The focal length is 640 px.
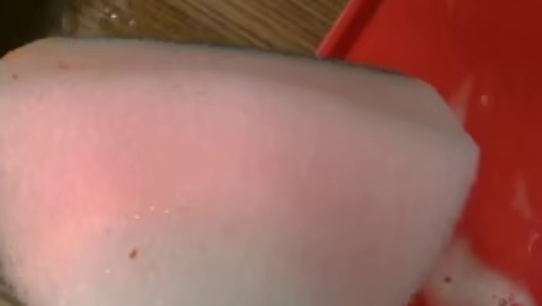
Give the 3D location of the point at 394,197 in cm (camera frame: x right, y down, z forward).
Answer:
(1.6, 0.6, 8.4)

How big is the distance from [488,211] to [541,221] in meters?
0.02

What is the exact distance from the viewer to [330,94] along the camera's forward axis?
0.08m

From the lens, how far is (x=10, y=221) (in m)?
0.08

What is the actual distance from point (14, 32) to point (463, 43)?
17.1 centimetres

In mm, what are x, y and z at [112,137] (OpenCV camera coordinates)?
(-20, -2, 76)

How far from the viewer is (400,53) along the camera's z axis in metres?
0.25

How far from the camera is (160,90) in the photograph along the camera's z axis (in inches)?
3.06

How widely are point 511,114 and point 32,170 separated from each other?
0.728 feet

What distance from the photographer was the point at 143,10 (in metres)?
0.23

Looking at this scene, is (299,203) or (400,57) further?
(400,57)

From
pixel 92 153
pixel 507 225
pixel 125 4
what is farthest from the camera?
pixel 507 225

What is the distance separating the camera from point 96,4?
22.7 cm

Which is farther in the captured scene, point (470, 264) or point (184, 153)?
point (470, 264)

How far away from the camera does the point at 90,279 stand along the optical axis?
74mm

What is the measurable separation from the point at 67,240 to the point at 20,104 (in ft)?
0.06

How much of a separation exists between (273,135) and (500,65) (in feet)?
0.66

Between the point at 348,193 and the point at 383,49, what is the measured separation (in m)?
0.18

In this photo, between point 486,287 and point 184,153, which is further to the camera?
point 486,287

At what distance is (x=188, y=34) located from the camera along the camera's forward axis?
23.5 cm

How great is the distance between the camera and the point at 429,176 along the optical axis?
0.09 meters

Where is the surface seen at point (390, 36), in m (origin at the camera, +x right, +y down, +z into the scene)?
(0.045, -0.045, 0.247)

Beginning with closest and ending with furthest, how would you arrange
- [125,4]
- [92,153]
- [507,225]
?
[92,153] → [125,4] → [507,225]
